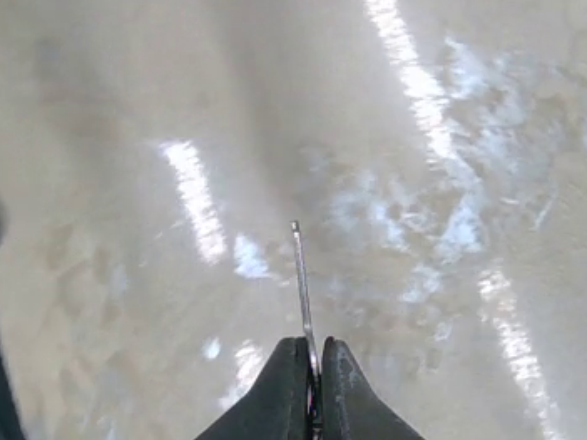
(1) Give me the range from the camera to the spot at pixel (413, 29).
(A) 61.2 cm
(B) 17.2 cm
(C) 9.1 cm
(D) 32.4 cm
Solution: D
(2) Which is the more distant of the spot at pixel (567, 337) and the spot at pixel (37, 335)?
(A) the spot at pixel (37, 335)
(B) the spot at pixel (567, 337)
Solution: A
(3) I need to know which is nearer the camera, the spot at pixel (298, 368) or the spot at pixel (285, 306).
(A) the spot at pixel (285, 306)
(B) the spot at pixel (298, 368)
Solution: B
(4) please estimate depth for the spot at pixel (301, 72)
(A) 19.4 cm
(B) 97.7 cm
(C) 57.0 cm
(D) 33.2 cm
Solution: D
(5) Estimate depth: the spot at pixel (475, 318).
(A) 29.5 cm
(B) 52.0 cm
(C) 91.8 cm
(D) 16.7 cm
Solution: A
